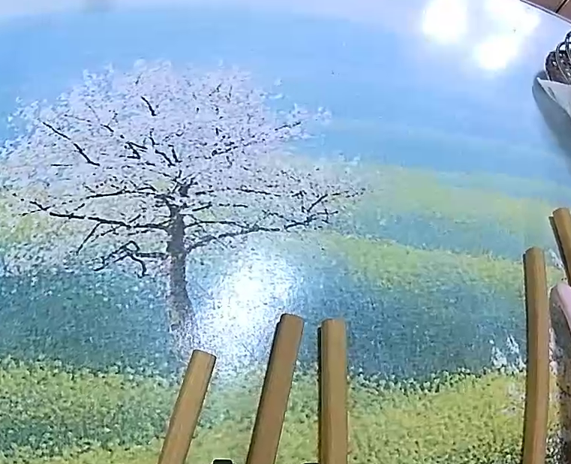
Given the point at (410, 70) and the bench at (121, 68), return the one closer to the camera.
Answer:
The bench at (121, 68).
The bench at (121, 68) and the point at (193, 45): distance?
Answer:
3 cm.
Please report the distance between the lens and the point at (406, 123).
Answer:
19 cm.
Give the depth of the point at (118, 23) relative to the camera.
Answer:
19 cm.
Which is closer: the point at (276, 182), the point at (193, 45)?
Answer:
The point at (276, 182).
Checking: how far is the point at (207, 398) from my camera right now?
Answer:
13 cm.
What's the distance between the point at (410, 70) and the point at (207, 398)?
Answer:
18 cm.
